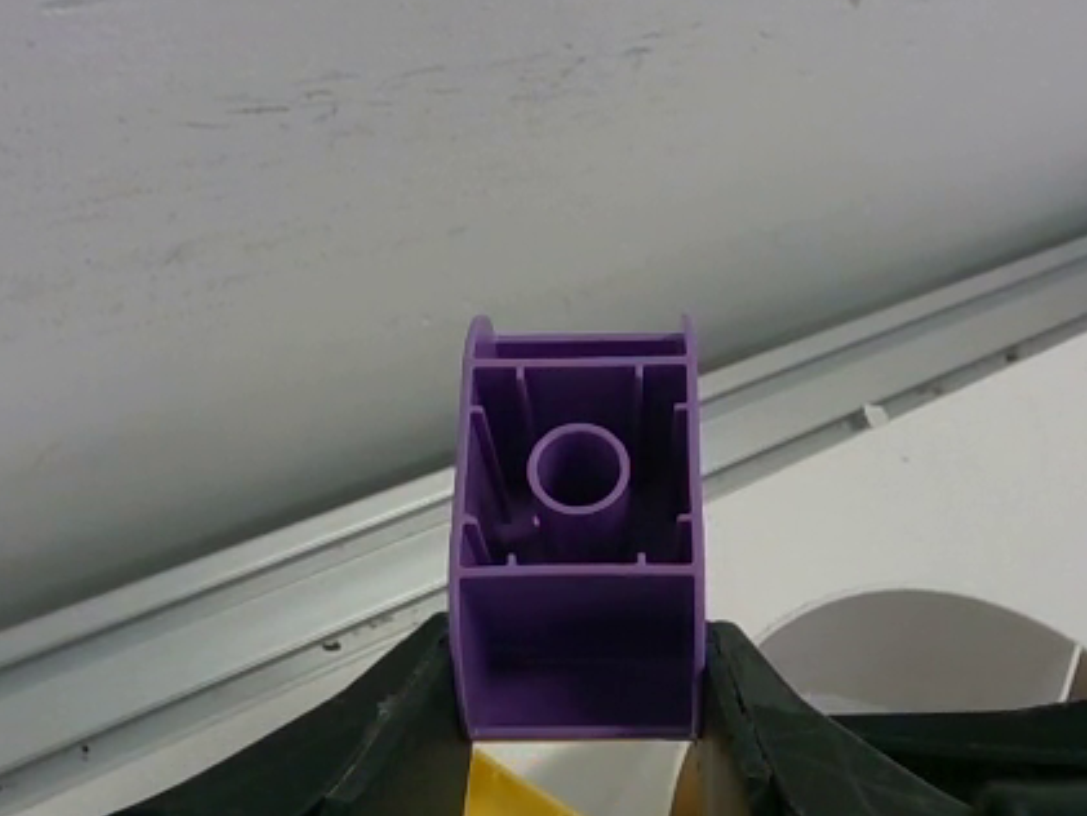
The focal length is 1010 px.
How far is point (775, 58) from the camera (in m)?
0.301
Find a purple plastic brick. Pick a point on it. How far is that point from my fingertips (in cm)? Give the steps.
Where the fingertips would meet: at (581, 641), depth ≈ 14.9 cm
Purple plastic brick: at (577, 574), depth ≈ 12.2 cm
Ahead = object depth − fingertip depth = 12.2 − 14.9 = -2.7 cm
Right of the fingertips ≈ 0.0 cm
Down from the fingertips ≈ -1.1 cm
Total distance = √(ahead² + right² + down²) = √((-2.7)² + 0.0² + (-1.1)²) = 2.9 cm
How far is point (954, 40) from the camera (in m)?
0.344
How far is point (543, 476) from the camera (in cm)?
13.6
